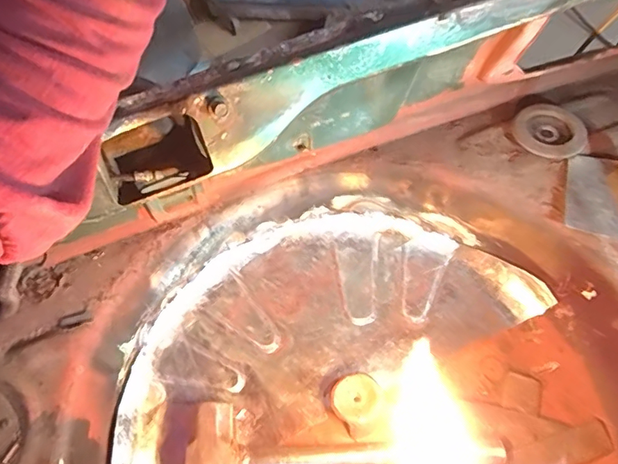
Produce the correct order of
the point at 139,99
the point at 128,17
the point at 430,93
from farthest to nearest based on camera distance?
1. the point at 430,93
2. the point at 139,99
3. the point at 128,17

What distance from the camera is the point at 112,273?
1.767 ft

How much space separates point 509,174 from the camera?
60.8cm

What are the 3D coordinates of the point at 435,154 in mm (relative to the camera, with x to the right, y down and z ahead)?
(162, -98, 630)

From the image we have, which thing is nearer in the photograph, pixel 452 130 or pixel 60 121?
pixel 60 121

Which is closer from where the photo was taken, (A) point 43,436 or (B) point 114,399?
(A) point 43,436

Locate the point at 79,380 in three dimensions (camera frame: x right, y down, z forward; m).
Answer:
(-0.239, 0.155, 0.486)

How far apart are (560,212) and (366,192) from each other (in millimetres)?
232

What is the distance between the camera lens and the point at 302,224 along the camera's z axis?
70.0cm

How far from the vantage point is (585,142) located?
621 mm

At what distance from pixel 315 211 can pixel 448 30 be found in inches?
13.39

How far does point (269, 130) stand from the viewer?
37.7 cm

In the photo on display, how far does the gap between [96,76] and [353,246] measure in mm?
492

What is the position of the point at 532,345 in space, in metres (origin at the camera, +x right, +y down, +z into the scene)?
(0.292, 0.150, 0.636)

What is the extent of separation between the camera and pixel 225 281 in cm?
65.7

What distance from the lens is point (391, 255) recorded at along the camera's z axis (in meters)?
0.685

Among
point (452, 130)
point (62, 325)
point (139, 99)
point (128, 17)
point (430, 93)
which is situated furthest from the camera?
point (452, 130)

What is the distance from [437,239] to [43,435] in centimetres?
53.0

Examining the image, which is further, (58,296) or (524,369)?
(524,369)

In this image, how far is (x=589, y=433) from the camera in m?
0.559

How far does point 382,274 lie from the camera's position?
2.203 ft

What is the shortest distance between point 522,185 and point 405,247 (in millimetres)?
169

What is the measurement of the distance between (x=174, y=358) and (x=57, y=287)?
16.7 centimetres
